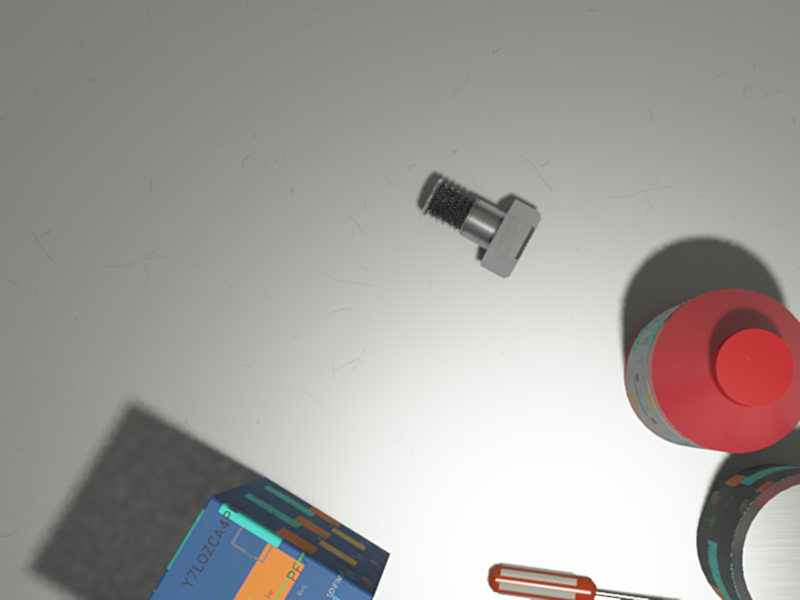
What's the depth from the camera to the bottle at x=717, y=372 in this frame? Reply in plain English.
The bottle at x=717, y=372 has a depth from the camera of 0.666 m.
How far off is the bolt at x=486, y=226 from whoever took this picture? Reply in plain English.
The camera is separated from the bolt at x=486, y=226 by 0.809 m.
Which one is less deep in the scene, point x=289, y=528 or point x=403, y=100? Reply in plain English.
In the comparison between point x=289, y=528 and point x=403, y=100, the closer to the camera is point x=289, y=528.
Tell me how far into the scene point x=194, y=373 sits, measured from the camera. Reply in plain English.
Point x=194, y=373 appears at a camera distance of 0.834 m.
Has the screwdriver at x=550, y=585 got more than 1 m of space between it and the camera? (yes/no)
No.
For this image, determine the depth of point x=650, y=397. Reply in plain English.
Point x=650, y=397 has a depth from the camera of 0.734 m.
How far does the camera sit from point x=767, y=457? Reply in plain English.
The picture puts point x=767, y=457 at a depth of 0.824 m.
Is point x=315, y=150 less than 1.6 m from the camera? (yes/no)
Yes.
